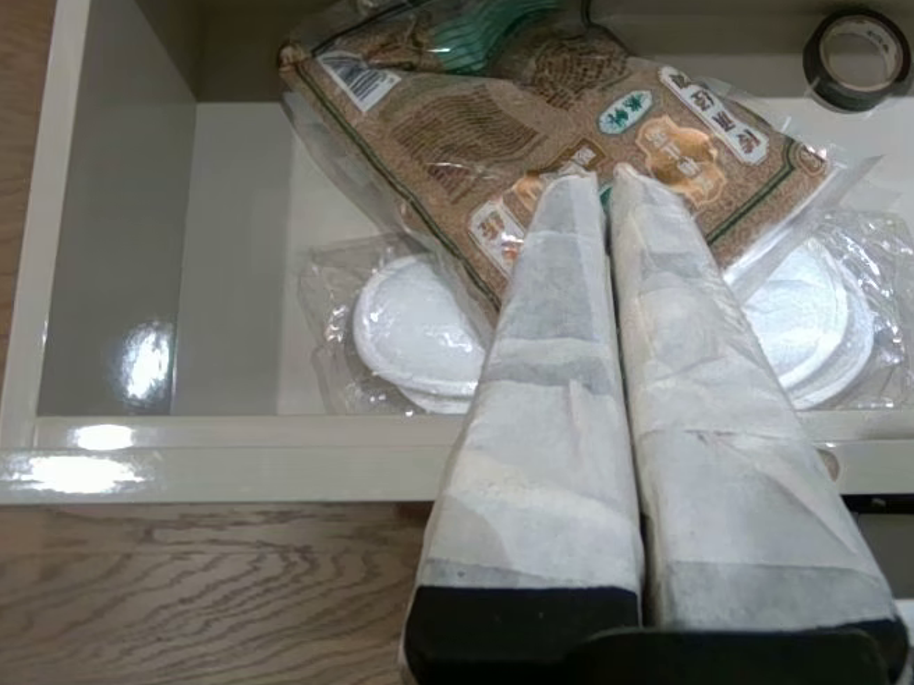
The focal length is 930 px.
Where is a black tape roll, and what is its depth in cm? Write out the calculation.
Position in the image: (861, 22)
Edges: (809, 80), (903, 36)
Size in the image = √((903 - 809)² + (80 - 36)²) = 104 px
True size ≈ 6.7 cm
Distance from the camera = focal length × true size / size in the image = 930 × 6.7 / 104 = 59.9 cm
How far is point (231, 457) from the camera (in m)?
0.396
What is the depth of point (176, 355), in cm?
55.4
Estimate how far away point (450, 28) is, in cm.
57.0
